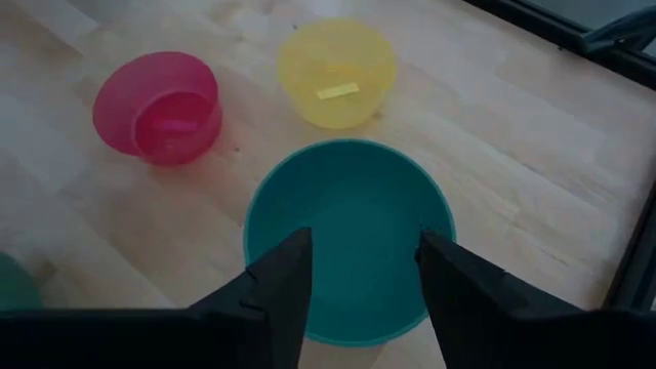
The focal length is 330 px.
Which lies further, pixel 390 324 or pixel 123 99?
pixel 123 99

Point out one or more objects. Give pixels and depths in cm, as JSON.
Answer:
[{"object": "dark teal bowl", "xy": [349, 231], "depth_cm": 30.3}]

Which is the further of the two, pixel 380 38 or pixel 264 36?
pixel 264 36

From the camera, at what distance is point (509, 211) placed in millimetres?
325

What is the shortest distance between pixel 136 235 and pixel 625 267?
1.494 feet

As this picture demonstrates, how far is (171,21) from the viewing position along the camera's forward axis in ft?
1.37

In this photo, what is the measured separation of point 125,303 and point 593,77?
0.55m

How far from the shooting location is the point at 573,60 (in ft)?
1.29

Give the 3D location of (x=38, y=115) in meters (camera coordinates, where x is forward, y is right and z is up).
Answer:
(0.369, -0.328, 0.080)

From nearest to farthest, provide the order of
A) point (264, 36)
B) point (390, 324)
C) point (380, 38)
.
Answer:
point (390, 324) < point (380, 38) < point (264, 36)

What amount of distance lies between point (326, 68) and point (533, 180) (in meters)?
0.25

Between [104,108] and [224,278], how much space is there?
205 millimetres

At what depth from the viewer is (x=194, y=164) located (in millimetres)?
344

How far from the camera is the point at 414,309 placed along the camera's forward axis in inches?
9.18

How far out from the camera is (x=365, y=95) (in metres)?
0.37

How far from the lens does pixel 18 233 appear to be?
319 mm

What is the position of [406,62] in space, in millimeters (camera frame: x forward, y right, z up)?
(393, 89, 147)

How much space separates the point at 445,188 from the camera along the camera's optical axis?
33.4 cm
